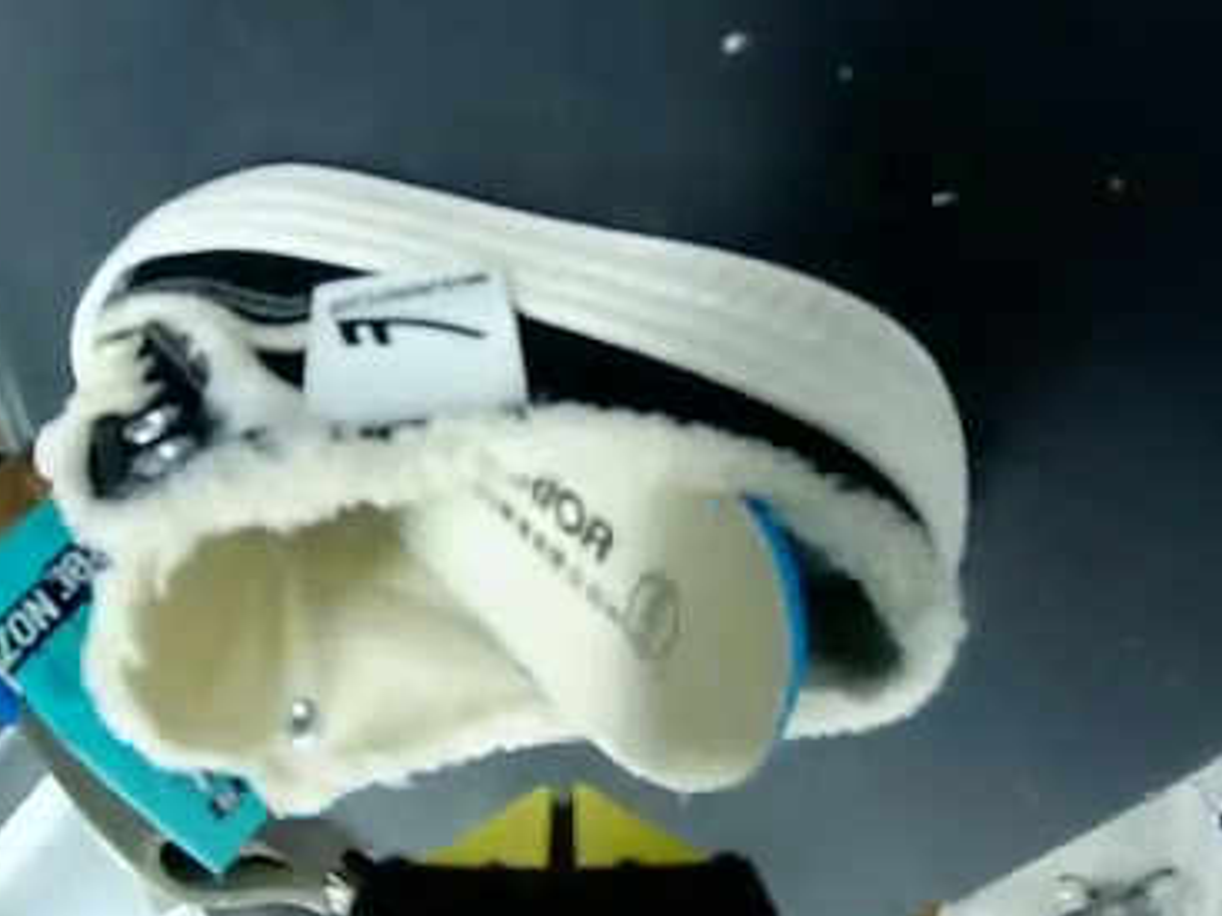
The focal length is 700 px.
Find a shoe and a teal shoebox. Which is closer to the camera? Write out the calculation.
Shoe: at (391, 591), depth ≈ 15.8 cm
Teal shoebox: at (28, 587), depth ≈ 44.3 cm
Comparison: 15.8 < 44.3
Closer: shoe
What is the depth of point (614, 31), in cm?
10.3
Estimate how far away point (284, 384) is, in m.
0.113
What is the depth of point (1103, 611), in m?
0.120
